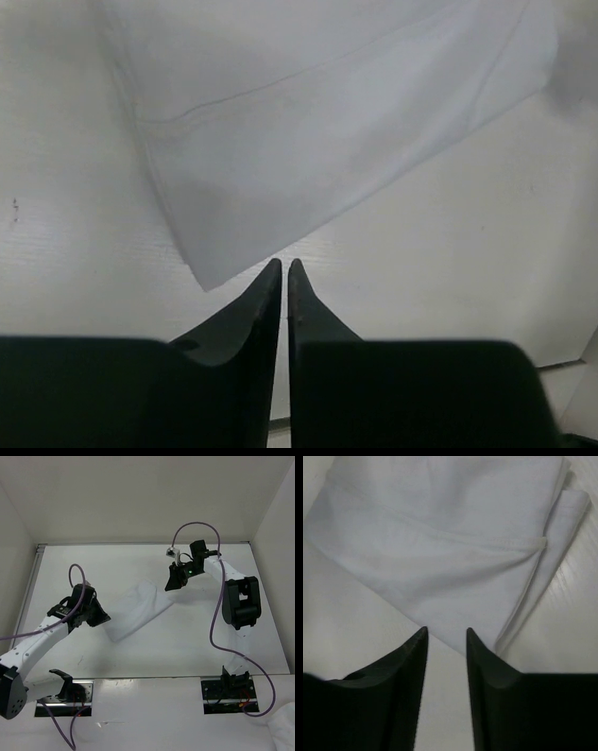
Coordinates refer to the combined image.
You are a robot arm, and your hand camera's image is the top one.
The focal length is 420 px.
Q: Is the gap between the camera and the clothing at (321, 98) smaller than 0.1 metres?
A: Nope.
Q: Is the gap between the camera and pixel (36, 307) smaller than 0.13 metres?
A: Nope.
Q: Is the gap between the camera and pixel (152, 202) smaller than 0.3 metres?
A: Yep.
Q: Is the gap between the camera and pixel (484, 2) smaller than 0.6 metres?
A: Yep.
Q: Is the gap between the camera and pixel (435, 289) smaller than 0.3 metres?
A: Nope.
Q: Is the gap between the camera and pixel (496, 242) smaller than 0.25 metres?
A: Nope.
